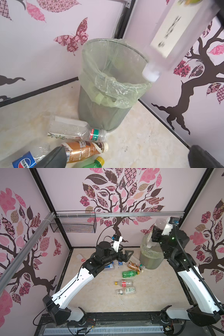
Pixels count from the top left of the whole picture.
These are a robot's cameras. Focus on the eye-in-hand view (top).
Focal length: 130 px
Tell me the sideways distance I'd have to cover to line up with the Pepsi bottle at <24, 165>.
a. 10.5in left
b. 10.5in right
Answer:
a
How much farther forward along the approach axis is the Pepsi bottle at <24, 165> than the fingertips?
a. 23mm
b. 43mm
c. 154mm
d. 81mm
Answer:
c
